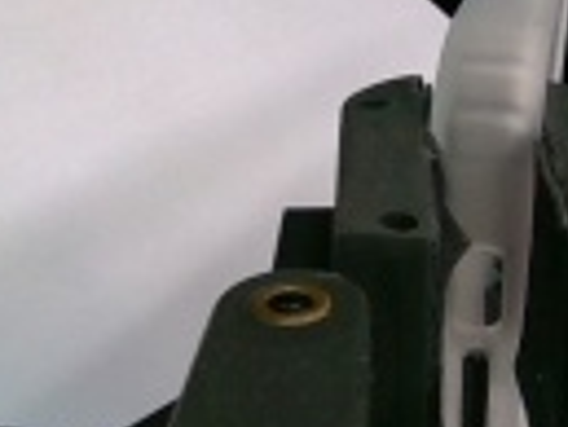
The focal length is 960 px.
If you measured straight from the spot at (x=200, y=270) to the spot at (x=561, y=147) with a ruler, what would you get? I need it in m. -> ~0.252m
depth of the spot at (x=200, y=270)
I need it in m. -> ~0.339m
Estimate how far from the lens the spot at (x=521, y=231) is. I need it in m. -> ~0.104m
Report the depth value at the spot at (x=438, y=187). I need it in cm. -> ~10.0cm
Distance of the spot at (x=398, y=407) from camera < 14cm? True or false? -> true
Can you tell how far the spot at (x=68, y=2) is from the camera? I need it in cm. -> ~39.4cm
